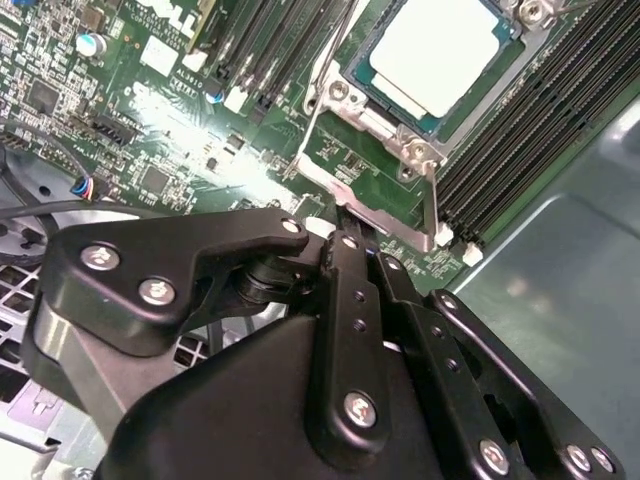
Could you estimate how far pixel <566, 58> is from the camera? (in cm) around 17.2 centimeters
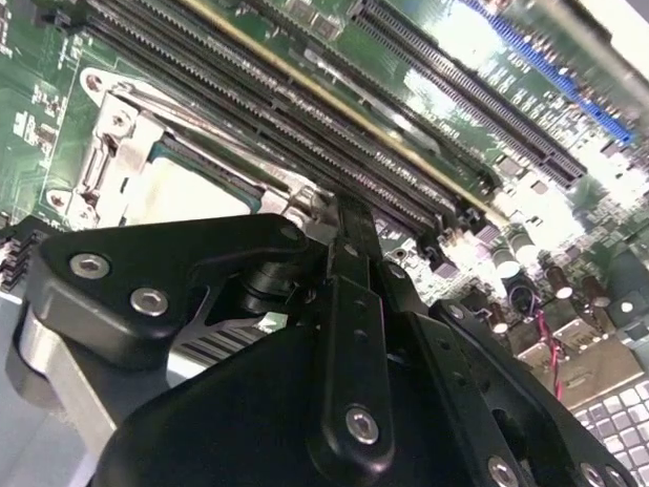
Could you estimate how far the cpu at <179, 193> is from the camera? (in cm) around 15.2 centimeters
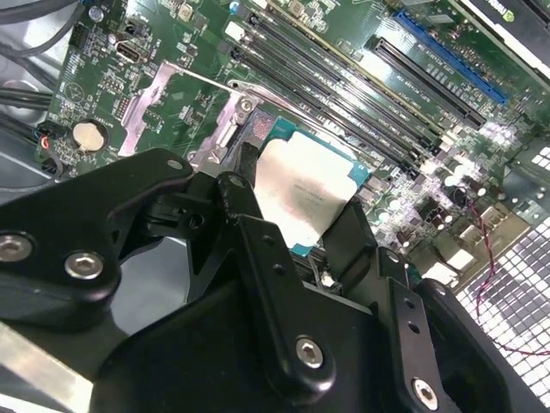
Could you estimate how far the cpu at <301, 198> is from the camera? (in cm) around 14.4 centimeters
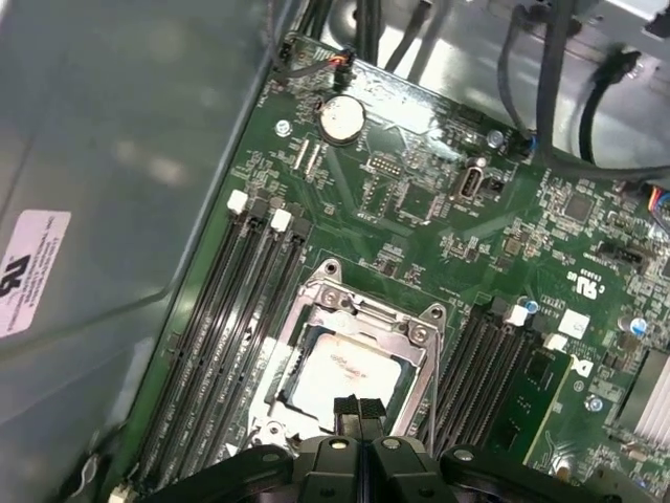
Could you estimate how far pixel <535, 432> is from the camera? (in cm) around 17.6 centimeters
